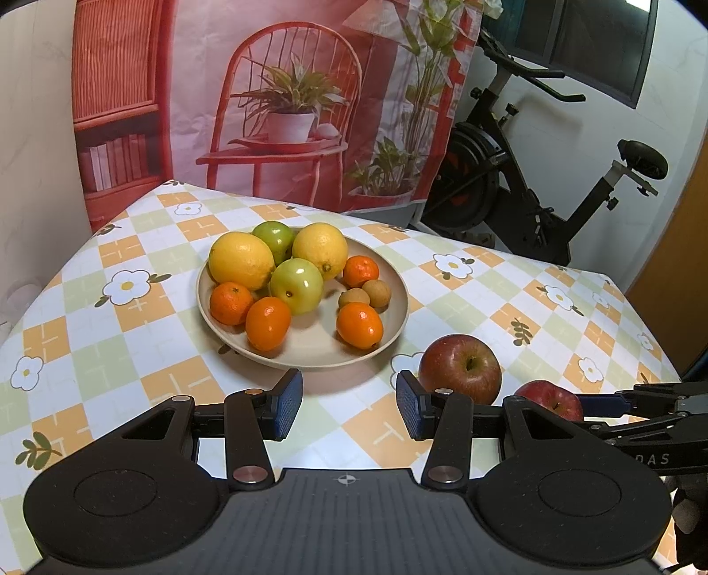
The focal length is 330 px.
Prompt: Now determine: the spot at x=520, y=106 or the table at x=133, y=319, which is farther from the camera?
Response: The spot at x=520, y=106

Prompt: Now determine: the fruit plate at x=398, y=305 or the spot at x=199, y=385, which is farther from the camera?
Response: The fruit plate at x=398, y=305

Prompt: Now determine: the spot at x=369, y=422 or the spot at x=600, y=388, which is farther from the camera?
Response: The spot at x=600, y=388

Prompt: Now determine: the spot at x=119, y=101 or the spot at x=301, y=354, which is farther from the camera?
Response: The spot at x=119, y=101

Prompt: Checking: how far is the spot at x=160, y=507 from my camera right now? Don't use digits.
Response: Four centimetres

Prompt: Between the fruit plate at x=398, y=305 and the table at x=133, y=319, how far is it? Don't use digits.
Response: Twenty-five centimetres

